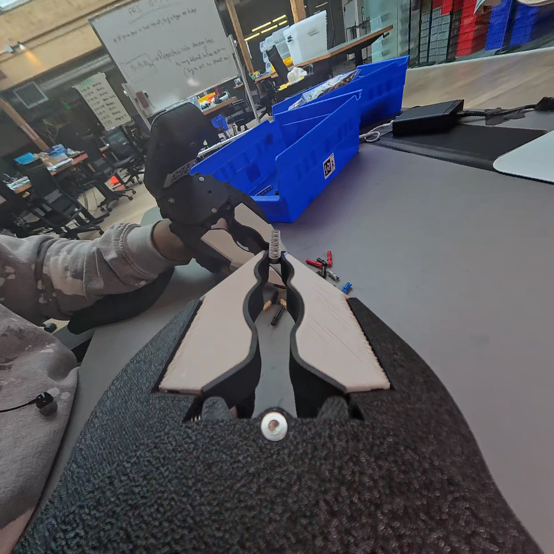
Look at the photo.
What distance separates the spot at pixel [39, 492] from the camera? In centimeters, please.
Approximately 18.8 centimeters.
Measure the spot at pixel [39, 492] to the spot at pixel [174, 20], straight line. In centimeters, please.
Approximately 266.0 centimeters.
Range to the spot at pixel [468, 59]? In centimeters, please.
Approximately 347.3 centimeters.
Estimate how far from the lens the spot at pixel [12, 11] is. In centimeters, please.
Approximately 402.6 centimeters.
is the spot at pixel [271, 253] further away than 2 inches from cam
Yes.
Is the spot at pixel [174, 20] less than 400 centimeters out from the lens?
Yes.
